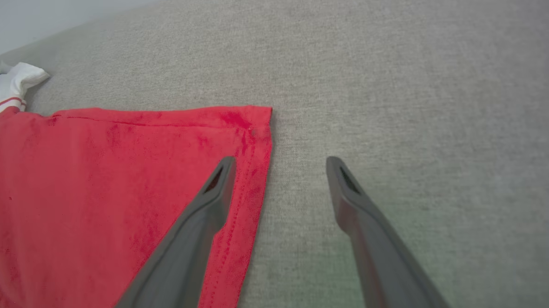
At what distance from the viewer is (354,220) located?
78mm

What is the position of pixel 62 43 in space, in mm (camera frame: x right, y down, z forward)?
(-294, -153, 302)

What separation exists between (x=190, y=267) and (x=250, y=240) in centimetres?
6.2

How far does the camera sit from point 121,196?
0.152 m

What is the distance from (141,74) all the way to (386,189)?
22.3 centimetres

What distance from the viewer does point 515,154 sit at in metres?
0.110

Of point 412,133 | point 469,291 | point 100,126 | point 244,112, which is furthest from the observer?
point 100,126

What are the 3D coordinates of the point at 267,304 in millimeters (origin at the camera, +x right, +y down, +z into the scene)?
(-4, 74, 112)

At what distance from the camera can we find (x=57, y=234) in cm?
15.4

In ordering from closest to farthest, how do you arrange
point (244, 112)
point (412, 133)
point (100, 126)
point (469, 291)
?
point (469, 291) < point (412, 133) < point (244, 112) < point (100, 126)

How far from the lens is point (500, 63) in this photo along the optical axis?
13.0 centimetres

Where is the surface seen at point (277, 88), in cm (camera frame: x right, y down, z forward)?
(0.2, -4.7, 16.0)

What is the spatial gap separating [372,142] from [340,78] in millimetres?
51

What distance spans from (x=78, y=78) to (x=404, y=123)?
1.016 ft

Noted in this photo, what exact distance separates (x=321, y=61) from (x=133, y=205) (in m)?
0.161

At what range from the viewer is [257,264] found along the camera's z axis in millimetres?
119

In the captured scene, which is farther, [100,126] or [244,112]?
[100,126]

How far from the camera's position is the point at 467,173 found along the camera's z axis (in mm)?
112

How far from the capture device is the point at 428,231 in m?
0.107

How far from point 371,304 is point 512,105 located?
13.9 cm

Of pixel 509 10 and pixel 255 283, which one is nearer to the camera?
pixel 255 283

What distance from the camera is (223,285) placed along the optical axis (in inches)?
4.59

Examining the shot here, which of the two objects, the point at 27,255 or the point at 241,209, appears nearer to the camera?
the point at 241,209
